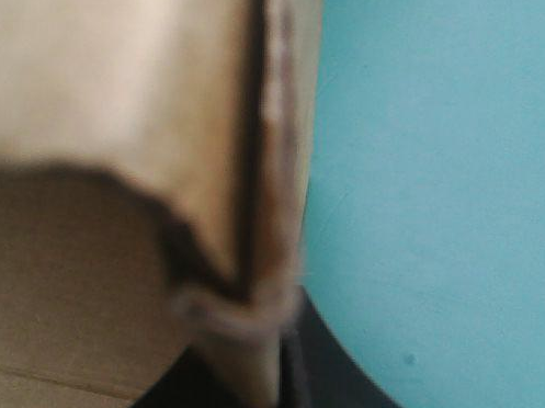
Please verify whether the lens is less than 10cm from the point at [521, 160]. no
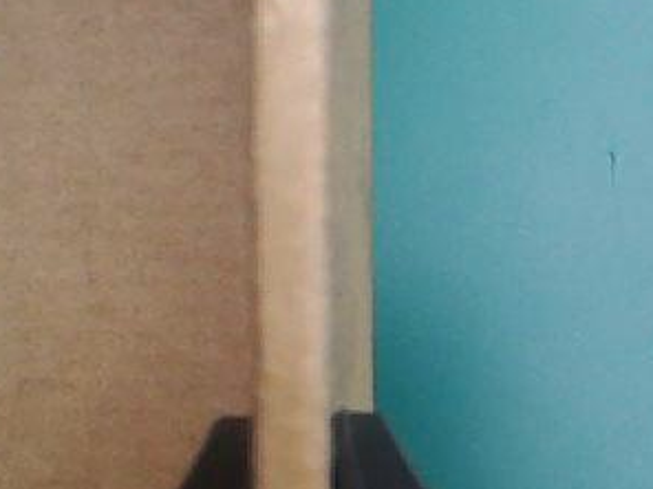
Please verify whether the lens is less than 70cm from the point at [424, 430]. yes
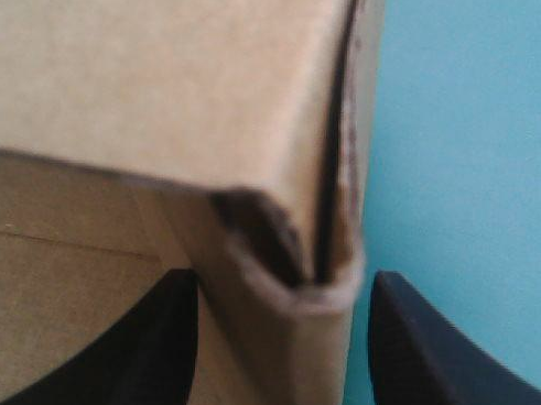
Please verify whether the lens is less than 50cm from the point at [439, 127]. yes
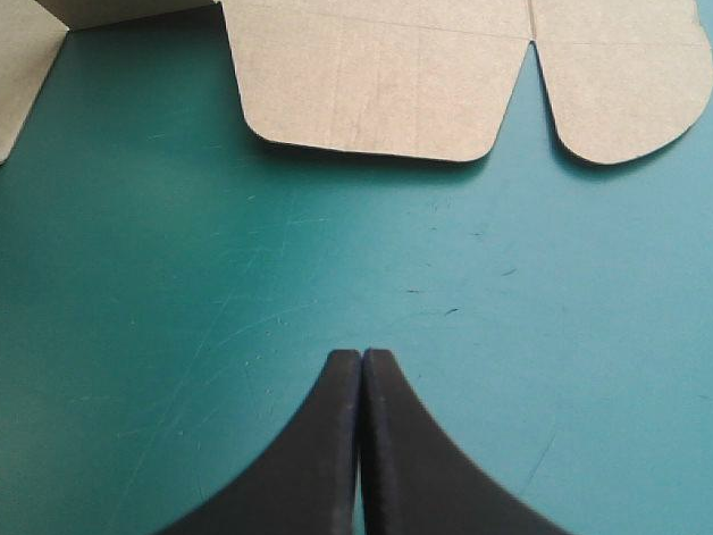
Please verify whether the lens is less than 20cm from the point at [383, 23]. no
